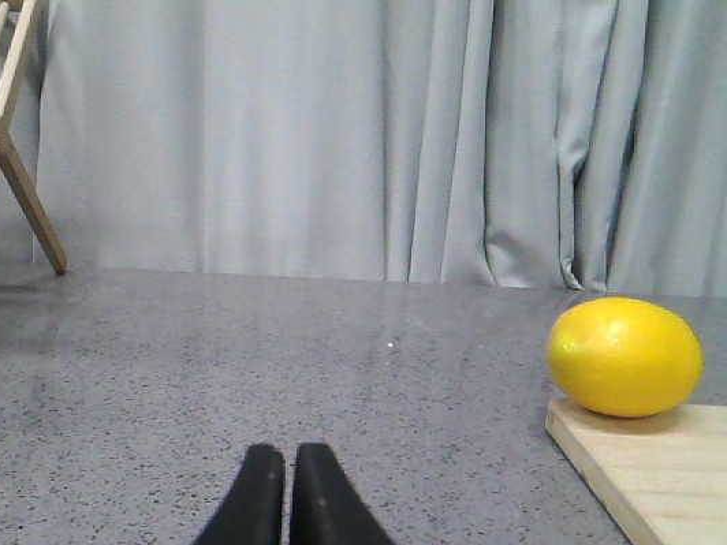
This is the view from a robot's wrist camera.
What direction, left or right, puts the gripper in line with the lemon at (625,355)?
Right
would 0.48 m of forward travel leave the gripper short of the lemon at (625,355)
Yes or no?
No
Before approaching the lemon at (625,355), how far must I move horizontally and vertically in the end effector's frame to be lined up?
Right 0.172 m and down 0.074 m
